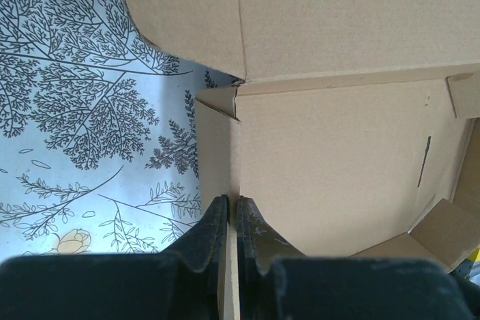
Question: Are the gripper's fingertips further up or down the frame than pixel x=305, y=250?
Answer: up

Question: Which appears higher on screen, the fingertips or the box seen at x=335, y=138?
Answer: the box seen at x=335, y=138

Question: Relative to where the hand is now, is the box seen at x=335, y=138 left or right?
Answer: right

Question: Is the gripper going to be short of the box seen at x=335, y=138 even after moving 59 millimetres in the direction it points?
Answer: yep

